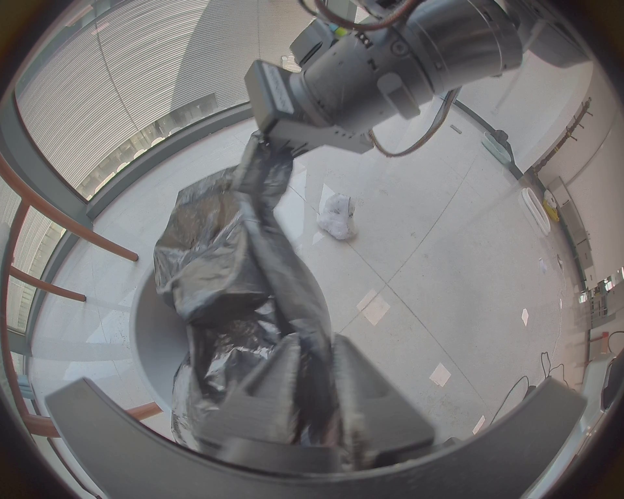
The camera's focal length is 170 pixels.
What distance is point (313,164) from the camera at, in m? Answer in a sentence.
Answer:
Measured from the camera, point (313,164) is 0.572 m away.
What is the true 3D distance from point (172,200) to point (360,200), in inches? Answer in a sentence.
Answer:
As the crow flies, point (172,200) to point (360,200) is 25.1 in.
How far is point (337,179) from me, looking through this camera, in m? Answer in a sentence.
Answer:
Point (337,179) sits 0.552 m from the camera.
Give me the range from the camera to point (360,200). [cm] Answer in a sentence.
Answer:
Measured from the camera, point (360,200) is 52.4 cm away.
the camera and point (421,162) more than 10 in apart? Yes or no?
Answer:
yes
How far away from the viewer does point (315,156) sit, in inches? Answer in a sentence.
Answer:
Looking through the camera, point (315,156) is about 23.3 in away.
